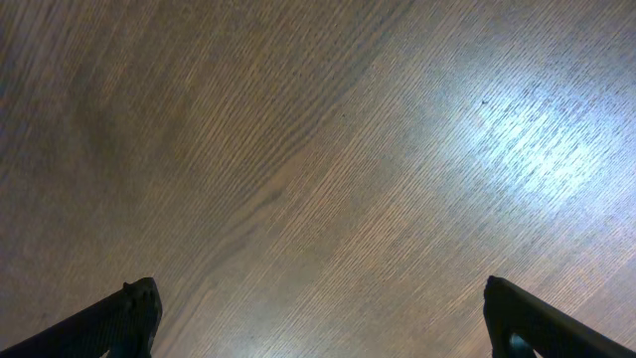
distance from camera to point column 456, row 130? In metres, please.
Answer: 0.234 m.
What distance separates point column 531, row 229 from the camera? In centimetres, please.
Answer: 26.2 cm.
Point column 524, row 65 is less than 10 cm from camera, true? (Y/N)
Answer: N.
